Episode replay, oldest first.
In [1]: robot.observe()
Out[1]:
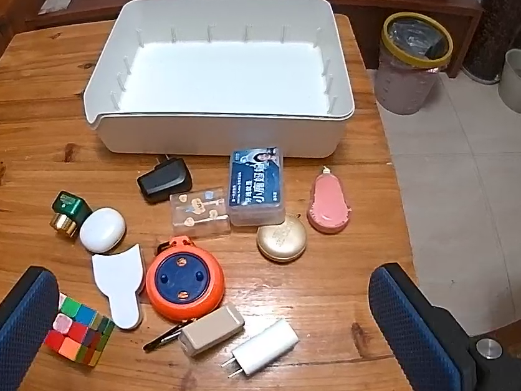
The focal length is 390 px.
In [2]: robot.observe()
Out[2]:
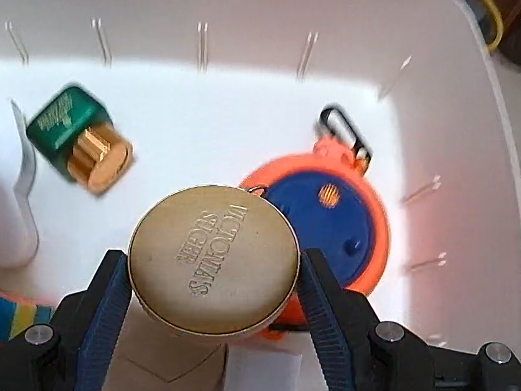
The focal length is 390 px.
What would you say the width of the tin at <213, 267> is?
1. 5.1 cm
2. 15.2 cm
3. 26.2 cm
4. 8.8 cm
1
